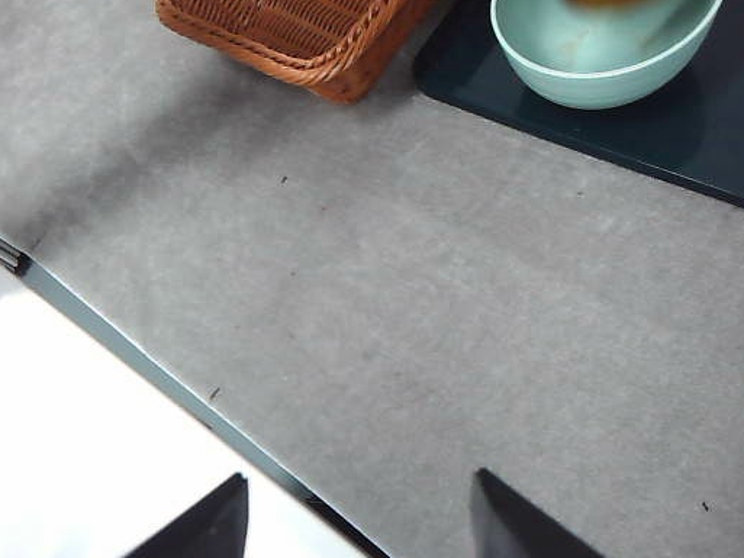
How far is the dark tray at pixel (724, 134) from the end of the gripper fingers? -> 0.335 meters
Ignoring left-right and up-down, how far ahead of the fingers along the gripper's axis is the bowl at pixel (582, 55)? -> 0.333 meters
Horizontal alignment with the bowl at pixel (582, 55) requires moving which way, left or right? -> Right
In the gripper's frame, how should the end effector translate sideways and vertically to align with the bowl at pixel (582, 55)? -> Right 0.138 meters, up 0.087 meters
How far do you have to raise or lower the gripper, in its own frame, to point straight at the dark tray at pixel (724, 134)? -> Up 0.045 meters
